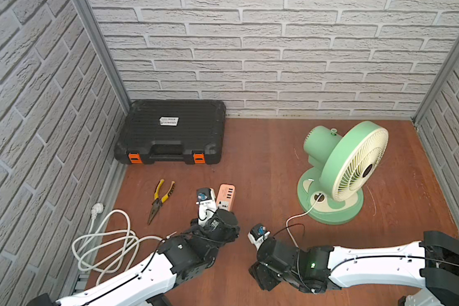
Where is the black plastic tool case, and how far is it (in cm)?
(190, 130), 110.3 cm
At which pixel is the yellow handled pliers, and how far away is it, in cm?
(157, 202), 97.7 cm
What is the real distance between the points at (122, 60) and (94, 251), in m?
0.640
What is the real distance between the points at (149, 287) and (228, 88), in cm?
80.1
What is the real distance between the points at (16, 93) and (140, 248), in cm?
50.8
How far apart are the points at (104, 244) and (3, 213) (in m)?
0.291
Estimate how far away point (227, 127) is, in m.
1.202
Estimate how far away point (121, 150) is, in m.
1.023
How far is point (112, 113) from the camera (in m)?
1.112
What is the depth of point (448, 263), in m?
0.502
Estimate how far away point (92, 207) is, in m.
0.988
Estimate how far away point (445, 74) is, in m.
1.058
